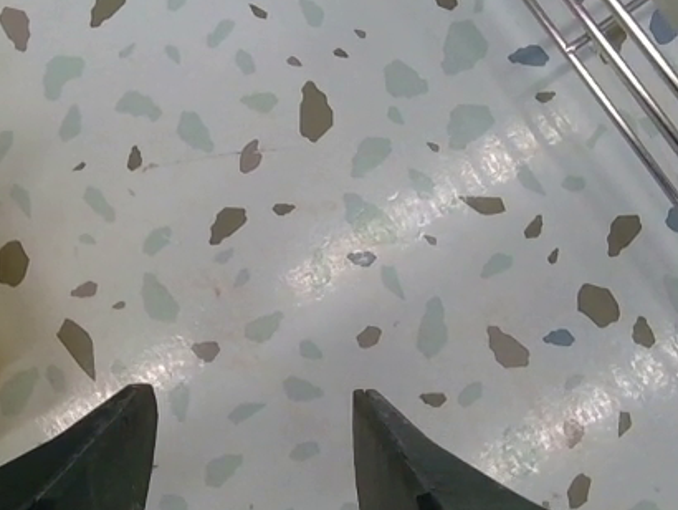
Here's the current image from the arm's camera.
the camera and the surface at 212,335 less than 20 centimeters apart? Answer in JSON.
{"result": false}

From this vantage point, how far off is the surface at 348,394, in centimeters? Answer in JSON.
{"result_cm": 25.8}

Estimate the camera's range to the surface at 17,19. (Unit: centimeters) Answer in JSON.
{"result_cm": 27.1}

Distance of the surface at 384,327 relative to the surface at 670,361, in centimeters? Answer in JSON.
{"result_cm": 11.5}

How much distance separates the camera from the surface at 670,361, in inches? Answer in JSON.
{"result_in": 10.4}

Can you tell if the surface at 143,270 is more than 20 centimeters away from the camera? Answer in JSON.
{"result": true}

